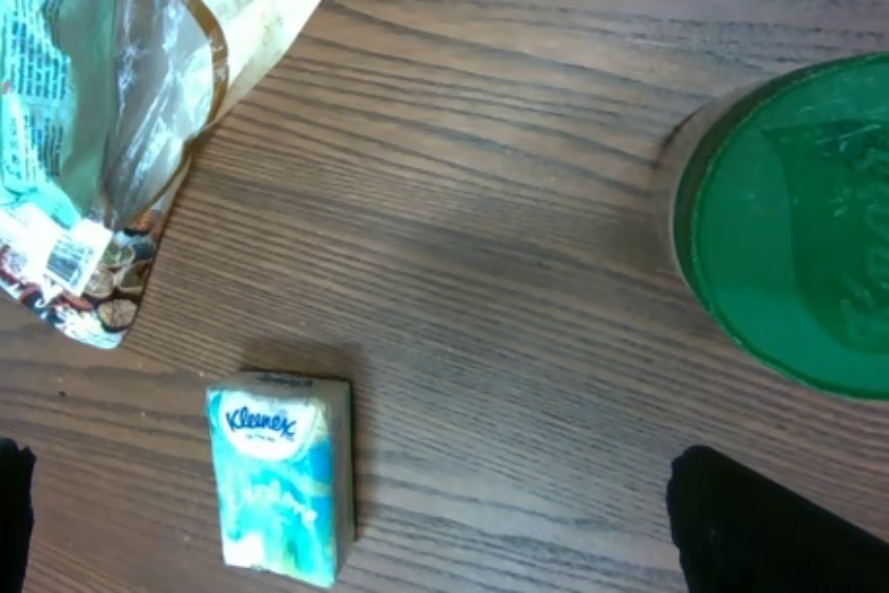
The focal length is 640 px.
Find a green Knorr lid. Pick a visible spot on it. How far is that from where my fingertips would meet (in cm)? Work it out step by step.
Where the fingertips would meet: pixel (365, 476), depth ≈ 9.5 cm
Green Knorr lid: pixel (842, 216), depth ≈ 11.8 cm
Ahead = object depth - fingertip depth = 11.8 - 9.5 = 2.3 cm
Right of the fingertips ≈ 8.9 cm
Down from the fingertips ≈ -4.0 cm
Straight-line distance = sqrt(ahead^2 + right^2 + down^2) = sqrt(2.3^2 + 8.9^2 + (-4.0)^2) = 10.0 cm
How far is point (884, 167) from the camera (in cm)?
11.4
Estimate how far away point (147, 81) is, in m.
0.232
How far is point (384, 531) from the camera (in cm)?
25.7
